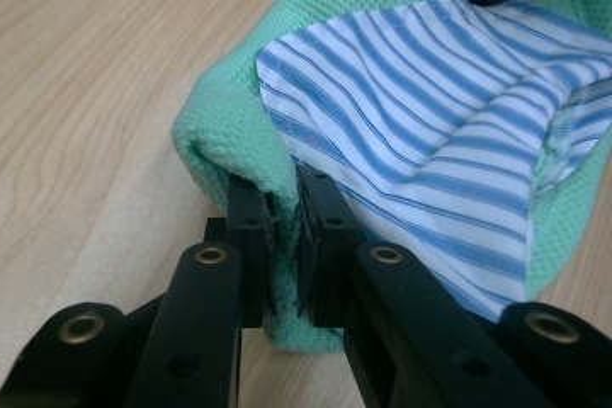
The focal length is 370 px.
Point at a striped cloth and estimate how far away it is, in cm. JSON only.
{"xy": [422, 94], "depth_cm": 13.2}
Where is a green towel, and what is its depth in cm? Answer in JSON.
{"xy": [228, 141], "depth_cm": 9.0}
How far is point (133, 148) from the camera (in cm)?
13.4
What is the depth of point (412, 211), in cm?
10.2
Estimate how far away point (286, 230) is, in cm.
9.3
